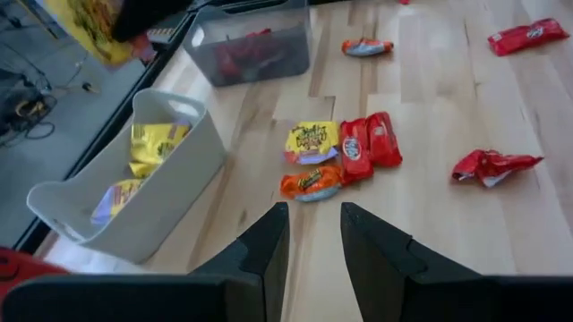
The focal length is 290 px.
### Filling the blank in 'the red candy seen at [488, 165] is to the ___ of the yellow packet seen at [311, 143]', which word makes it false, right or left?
left

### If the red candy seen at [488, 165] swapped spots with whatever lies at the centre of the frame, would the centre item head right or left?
right

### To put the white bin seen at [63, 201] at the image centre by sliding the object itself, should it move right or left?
right

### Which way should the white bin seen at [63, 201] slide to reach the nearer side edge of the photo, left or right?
left

